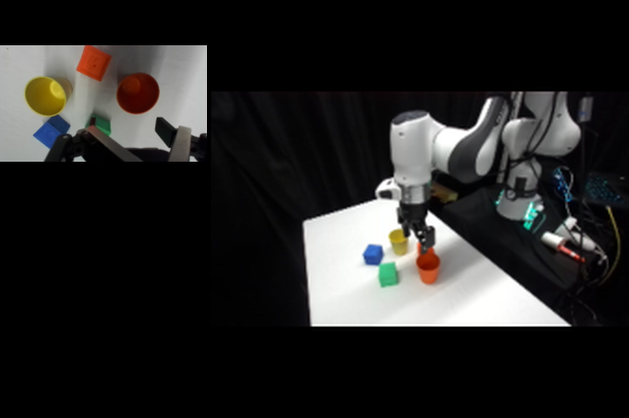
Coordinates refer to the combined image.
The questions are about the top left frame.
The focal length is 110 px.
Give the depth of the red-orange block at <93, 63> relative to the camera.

Maybe 219 millimetres.

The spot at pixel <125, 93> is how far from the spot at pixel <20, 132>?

It comes to 322 millimetres.

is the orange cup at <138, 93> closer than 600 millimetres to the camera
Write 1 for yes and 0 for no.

1

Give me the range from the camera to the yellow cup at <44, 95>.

Maybe 265 millimetres.

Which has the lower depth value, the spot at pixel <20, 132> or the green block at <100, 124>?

The green block at <100, 124>.

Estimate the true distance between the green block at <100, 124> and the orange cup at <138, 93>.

Around 122 millimetres, point to point.

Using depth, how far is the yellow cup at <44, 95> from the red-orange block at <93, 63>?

About 142 millimetres.

